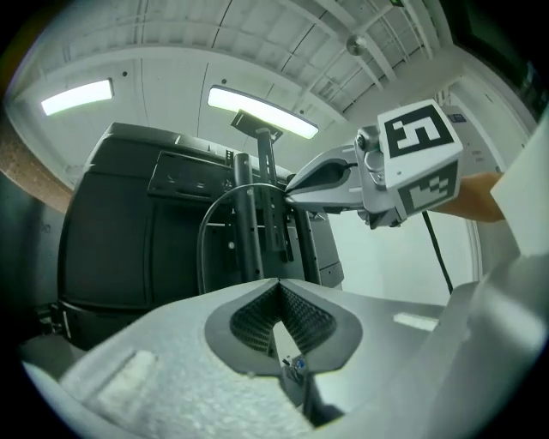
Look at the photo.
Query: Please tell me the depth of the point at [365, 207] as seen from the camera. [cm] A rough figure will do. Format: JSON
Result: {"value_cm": 11}
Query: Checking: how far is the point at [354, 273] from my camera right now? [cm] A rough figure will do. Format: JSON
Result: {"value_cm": 127}
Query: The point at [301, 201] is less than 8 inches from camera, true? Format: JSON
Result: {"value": true}
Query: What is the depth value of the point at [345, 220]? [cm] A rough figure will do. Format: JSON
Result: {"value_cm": 144}
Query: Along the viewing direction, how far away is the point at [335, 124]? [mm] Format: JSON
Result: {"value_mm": 1509}
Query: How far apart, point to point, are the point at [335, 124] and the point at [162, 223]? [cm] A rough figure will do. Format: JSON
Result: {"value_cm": 213}
